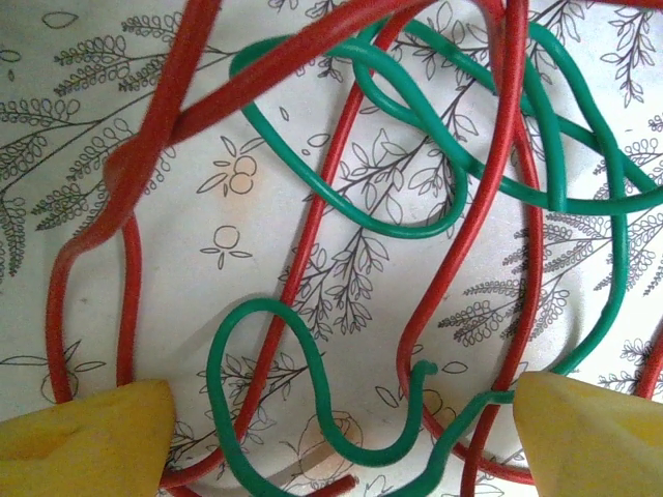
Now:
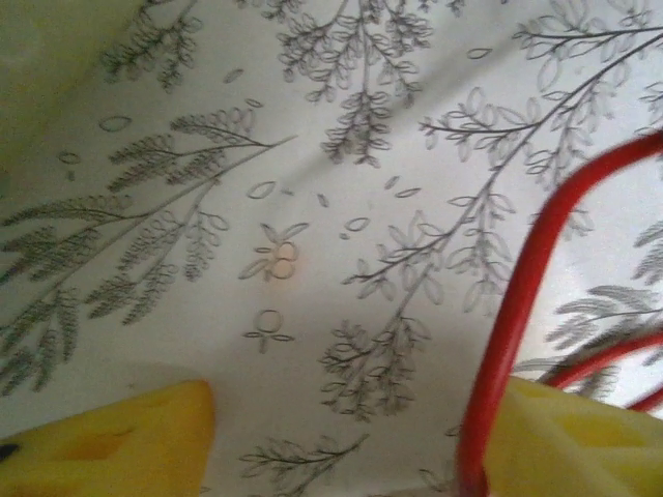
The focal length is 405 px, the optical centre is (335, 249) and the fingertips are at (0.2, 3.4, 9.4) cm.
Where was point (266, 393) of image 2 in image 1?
[224, 309]
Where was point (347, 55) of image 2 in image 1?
out of view
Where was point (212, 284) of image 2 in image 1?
[168, 197]
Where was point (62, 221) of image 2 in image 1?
[4, 124]
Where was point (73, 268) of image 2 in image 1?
[16, 176]
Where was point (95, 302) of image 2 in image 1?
[43, 213]
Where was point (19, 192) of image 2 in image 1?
out of view
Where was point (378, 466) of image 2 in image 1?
[334, 382]
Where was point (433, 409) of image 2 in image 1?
[389, 328]
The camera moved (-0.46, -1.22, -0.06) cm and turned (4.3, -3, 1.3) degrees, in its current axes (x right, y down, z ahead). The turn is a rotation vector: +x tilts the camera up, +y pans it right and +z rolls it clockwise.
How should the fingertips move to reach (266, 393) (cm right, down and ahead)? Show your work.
Match in image 1: (224, 309)
Lens distortion: small
Without the rotation = (224, 309) rotated by (-4.3, 3, -1.3) degrees = (247, 342)
Shift in y = 342 − 393 = -51 px
Pixels from centre = 342 − 249 = 93 px
Depth = (focal length × move down − pixels from centre × move ahead) / shift = (405 × (-1.22) − 93 × (-0.06)) / (-51) = (-494.1 − (-5.58)) / (-51) = -488.52 / (-51) = 9.6 cm
Right of the camera = (x − centre x) × depth / focal length = (266 − 335) × 9.6 / 405 = -1.6 cm
Down from the camera = (y − centre y) × depth / focal length = (393 − 249) × 9.6 / 405 = 3.4 cm
Offset = (right, down, depth) − fingertips = (-1.6, 3.4, 9.6) − (0.2, 3.4, 9.4) = (-1.8, 0.0, 0.2) cm
If I closed now, would that point be between the fingertips? yes
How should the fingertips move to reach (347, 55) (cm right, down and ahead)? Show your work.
Match in image 1: out of view, so can't triangulate
Estimated depth ≈ 9.4 cm
Right of the camera = (x − centre x) × depth / focal length = (347 − 335) × 9.4 / 405 = 0.3 cm
Down from the camera = (y − centre y) × depth / focal length = (55 − 249) × 9.4 / 405 = -4.5 cm
Offset = (right, down, depth) − fingertips = (0.3, -4.5, 9.4) − (0.2, 3.4, 9.4) = (0.1, -7.9, 0.0) cm
If I closed now, would that point be between the fingertips? no
